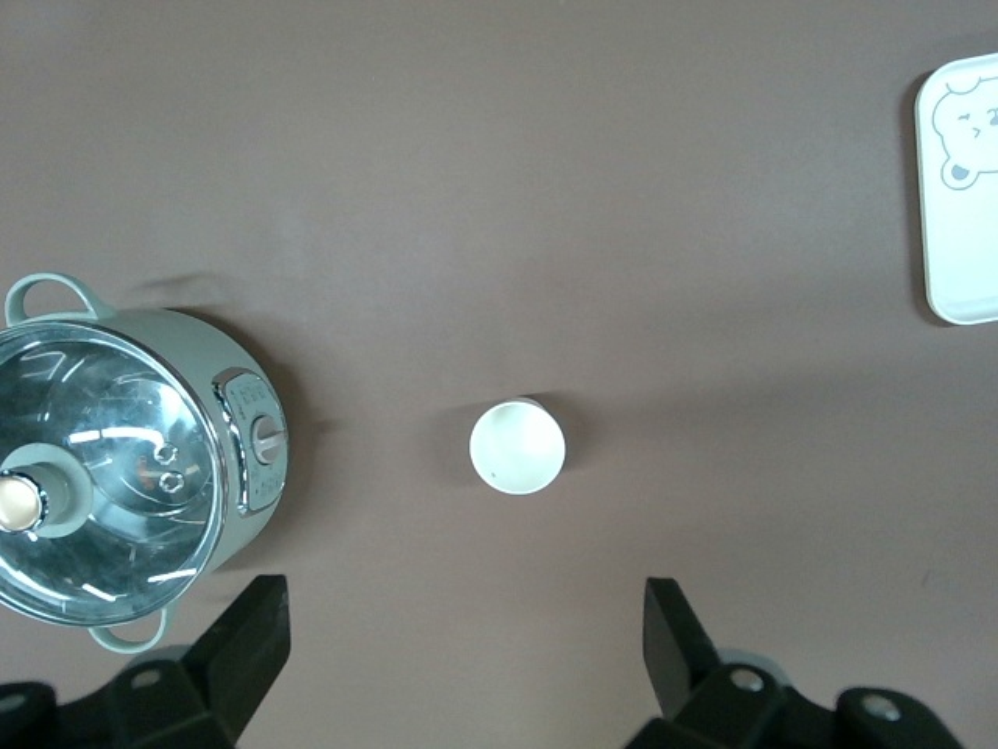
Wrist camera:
the pot @ x=144, y=428 L/R: left
the cup @ x=518, y=440 L-R distance from jaws: right 2.2 cm
gripper advance to level with the cup @ x=518, y=440: 35.8 cm
